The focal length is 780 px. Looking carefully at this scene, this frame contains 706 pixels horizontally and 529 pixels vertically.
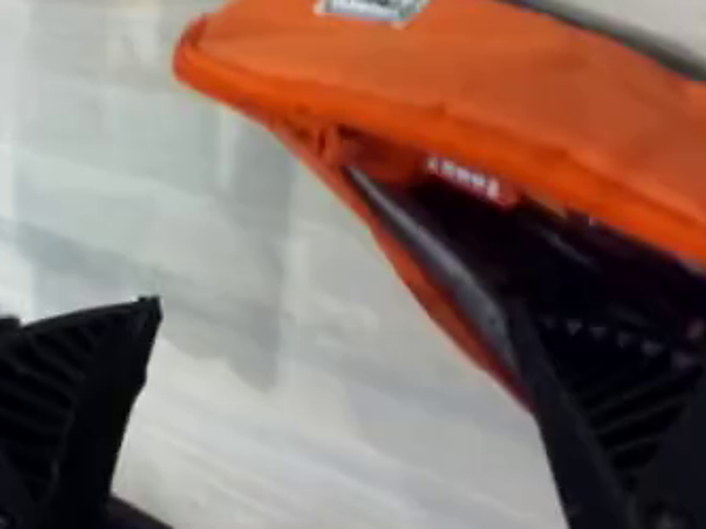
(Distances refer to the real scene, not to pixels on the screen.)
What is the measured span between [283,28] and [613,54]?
0.10 m

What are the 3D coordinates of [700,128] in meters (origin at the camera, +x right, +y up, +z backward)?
(0.088, 0.035, -0.200)

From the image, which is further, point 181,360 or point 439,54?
point 181,360

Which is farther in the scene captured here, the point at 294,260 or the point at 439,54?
the point at 294,260

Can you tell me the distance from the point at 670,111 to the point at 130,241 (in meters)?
0.29

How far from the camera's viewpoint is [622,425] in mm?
136

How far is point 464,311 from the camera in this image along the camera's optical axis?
225 mm

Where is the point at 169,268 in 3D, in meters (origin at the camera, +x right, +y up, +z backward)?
(-0.095, -0.002, -0.400)

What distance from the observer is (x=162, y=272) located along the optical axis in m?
0.40

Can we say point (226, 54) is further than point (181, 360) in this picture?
No

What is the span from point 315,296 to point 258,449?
0.09 m

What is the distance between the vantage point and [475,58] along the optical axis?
0.702 feet

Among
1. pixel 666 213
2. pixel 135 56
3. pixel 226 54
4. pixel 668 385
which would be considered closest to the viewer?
pixel 668 385

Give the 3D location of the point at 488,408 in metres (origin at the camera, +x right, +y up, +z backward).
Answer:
(0.054, -0.059, -0.319)

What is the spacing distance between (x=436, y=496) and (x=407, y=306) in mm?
85

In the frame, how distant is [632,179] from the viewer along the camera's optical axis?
0.18 metres

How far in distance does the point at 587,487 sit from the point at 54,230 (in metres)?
0.38

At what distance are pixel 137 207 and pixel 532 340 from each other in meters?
0.28

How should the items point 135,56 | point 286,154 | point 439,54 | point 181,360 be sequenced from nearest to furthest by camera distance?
point 439,54, point 286,154, point 135,56, point 181,360

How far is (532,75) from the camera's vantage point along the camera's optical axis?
0.672 ft

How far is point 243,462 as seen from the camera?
0.40m

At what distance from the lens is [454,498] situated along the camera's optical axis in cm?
33.6

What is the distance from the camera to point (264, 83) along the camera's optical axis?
22.6 centimetres
